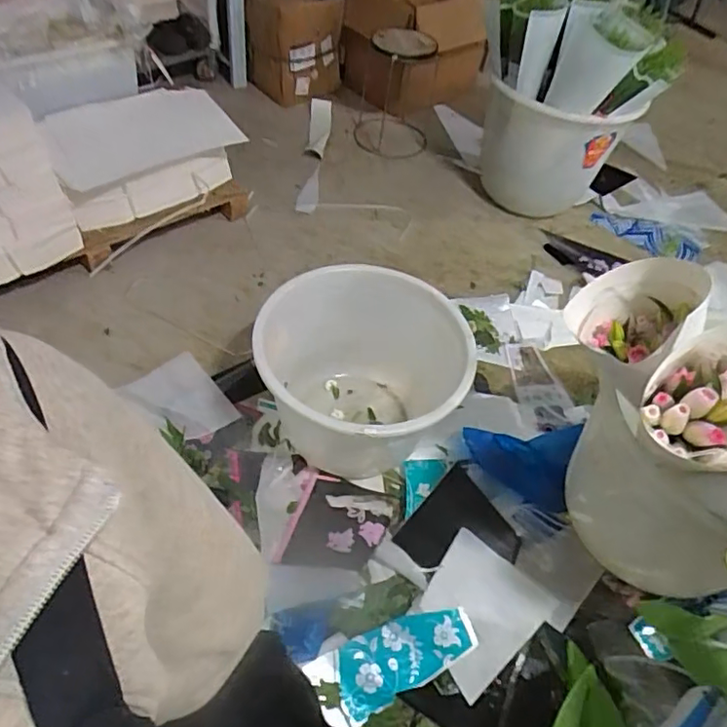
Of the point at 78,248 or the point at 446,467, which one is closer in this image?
the point at 446,467

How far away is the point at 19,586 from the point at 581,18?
8.215 ft

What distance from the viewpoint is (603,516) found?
1.43m

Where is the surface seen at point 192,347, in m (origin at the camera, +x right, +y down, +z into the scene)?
(-0.569, -0.054, 1.941)

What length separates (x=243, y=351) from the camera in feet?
6.15

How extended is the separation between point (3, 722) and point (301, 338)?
1.56m

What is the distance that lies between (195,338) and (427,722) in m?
1.28

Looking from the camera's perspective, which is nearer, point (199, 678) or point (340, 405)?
point (199, 678)

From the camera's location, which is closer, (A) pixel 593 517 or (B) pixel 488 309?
(A) pixel 593 517

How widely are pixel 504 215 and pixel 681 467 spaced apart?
1789 mm

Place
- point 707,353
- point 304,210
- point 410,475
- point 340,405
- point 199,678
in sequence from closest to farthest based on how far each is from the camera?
1. point 199,678
2. point 707,353
3. point 410,475
4. point 340,405
5. point 304,210

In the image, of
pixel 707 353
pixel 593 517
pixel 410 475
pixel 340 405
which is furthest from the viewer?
pixel 340 405

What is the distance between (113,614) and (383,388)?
1638 millimetres

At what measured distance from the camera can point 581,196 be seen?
2.69 metres

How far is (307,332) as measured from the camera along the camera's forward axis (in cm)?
173.6

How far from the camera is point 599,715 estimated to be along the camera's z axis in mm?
313

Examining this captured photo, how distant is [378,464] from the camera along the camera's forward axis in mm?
1559

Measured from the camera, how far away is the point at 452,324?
165.7 centimetres

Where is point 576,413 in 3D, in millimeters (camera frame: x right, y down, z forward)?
(693, 163, 1898)

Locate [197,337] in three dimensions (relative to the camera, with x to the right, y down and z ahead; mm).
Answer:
(-545, -85, 1913)

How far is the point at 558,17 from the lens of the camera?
2077 mm

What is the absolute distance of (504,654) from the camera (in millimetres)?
1335

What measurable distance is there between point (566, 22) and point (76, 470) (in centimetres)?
243.2
